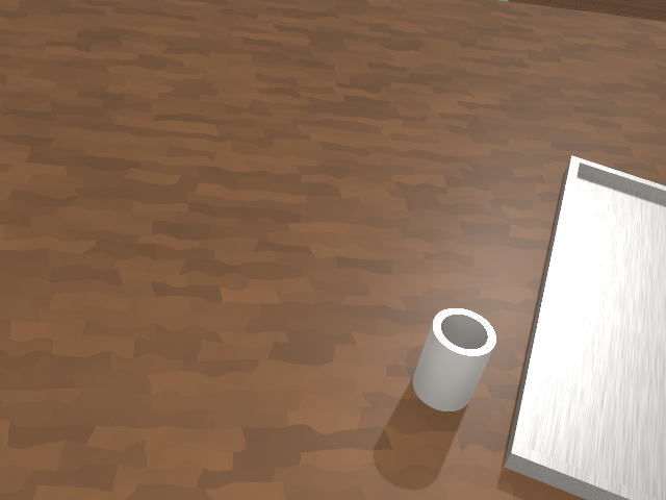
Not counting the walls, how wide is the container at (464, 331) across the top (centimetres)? 2.3
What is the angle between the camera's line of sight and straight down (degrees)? 51
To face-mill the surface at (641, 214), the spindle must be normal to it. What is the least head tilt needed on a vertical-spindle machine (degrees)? 0
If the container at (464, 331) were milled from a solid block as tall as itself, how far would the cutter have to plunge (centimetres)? 3.7
